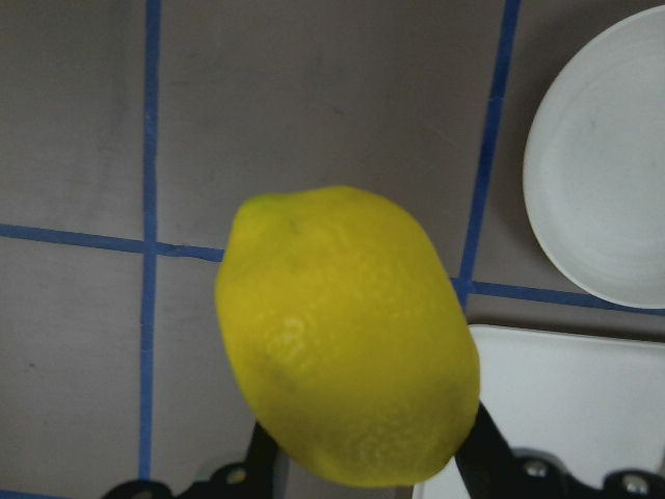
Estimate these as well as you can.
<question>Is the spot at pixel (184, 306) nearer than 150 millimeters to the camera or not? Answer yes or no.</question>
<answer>no</answer>
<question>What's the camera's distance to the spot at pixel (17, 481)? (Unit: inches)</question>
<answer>approx. 16.5 inches</answer>
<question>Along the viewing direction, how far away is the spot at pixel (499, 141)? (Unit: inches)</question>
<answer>approx. 13.4 inches</answer>
